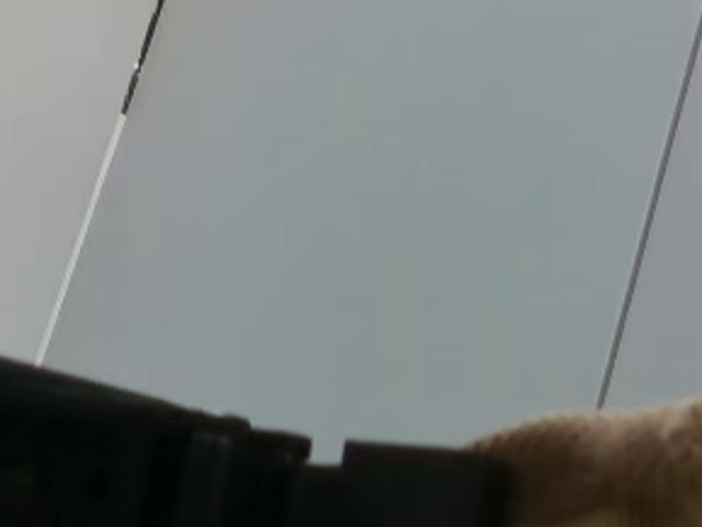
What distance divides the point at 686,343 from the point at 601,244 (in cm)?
7.3

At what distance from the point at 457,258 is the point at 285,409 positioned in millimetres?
125

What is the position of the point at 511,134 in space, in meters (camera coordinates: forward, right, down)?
(0.749, 0.081, -0.065)

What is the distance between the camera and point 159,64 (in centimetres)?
95.7

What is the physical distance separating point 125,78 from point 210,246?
0.535ft

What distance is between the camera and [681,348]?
0.641m

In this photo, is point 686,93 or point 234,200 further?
point 234,200

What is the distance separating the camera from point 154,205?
0.911m

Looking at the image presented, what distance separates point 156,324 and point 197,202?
7.7 centimetres

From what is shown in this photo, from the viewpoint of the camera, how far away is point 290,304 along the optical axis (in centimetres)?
80.4

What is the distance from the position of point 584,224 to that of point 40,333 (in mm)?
390

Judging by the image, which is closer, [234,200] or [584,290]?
[584,290]

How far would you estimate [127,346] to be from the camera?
880 mm

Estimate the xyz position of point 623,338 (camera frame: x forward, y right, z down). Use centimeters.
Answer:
(66.5, 12.4, 3.4)

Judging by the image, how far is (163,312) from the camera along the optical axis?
86.9 cm

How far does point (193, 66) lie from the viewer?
934 millimetres

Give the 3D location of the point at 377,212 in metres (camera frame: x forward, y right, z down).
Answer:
(0.788, 0.014, -0.027)

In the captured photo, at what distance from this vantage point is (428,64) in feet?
2.640

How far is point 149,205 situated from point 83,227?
57 millimetres

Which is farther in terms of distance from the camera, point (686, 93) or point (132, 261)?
point (132, 261)

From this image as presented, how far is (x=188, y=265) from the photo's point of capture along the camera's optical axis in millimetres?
870
